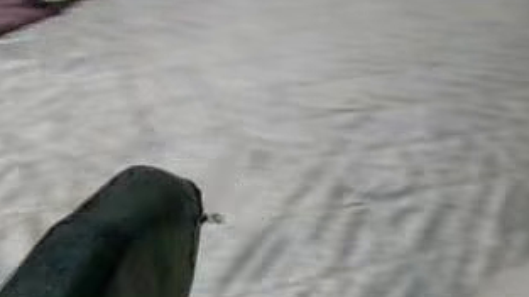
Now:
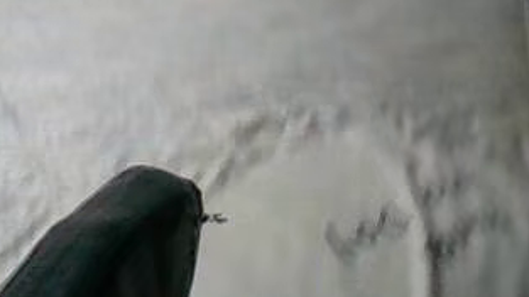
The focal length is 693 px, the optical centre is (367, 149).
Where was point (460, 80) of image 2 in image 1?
out of view
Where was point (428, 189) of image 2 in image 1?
out of view
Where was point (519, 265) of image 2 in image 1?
out of view
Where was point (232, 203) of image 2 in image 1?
out of view
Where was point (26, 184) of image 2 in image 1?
[412, 175]
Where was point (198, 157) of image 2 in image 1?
out of view
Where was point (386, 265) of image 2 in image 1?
out of view
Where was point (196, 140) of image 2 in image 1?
out of view
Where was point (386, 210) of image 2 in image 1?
out of view
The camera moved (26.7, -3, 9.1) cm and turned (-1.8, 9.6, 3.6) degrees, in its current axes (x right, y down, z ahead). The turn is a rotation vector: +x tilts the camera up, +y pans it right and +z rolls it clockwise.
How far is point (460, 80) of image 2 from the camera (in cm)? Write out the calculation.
In image 1: out of view, so can't triangulate
Estimated depth ≈ 96.5 cm
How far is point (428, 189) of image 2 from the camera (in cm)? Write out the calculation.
In image 1: out of view, so can't triangulate
Estimated depth ≈ 47.0 cm
